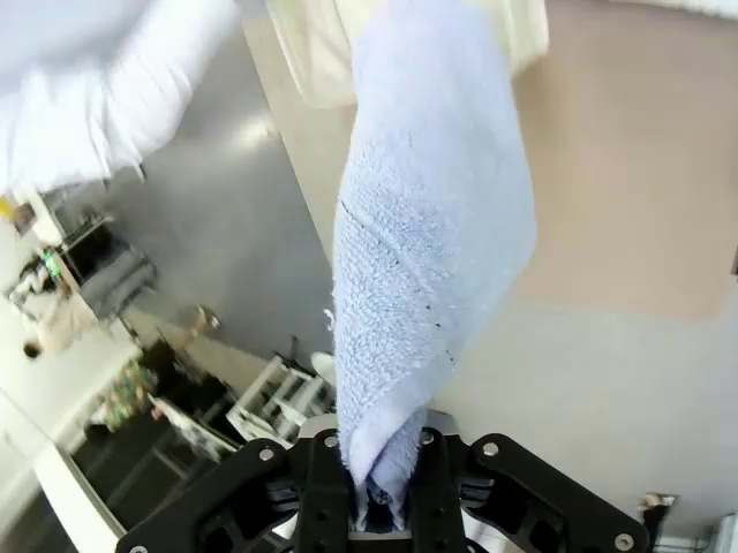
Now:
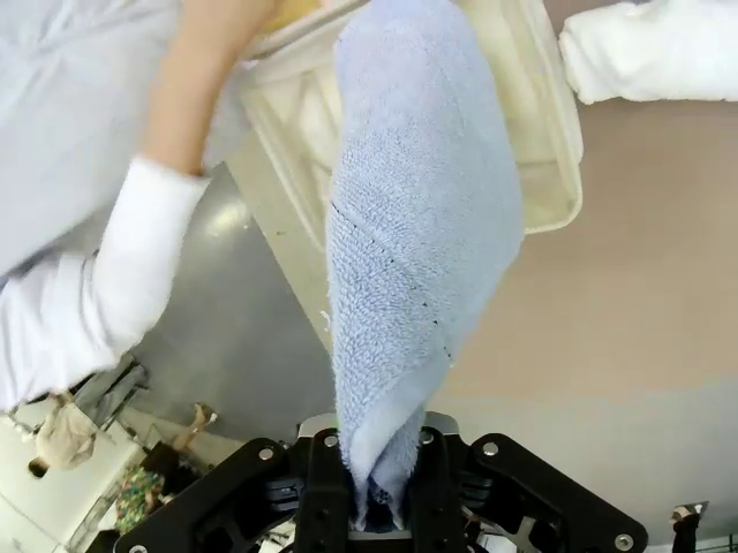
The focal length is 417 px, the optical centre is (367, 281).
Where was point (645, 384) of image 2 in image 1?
[611, 305]
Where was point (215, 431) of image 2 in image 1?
[215, 337]
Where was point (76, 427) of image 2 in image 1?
[79, 320]
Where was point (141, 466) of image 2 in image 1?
[136, 361]
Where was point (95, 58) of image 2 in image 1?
out of view
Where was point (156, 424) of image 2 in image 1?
[158, 327]
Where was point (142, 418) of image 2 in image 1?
[145, 319]
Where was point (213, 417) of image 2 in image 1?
[215, 323]
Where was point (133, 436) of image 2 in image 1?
[134, 337]
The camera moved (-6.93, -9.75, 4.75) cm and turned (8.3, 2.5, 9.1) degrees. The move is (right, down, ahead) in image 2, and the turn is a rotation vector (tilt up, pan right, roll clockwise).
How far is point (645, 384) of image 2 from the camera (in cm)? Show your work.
Match in image 1: (611, 305)
Lens distortion: too large to triangulate
Estimated depth ≈ 53.4 cm
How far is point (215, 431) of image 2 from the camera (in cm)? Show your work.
Match in image 1: (215, 337)
Lens distortion: too large to triangulate
Estimated depth ≈ 402.6 cm
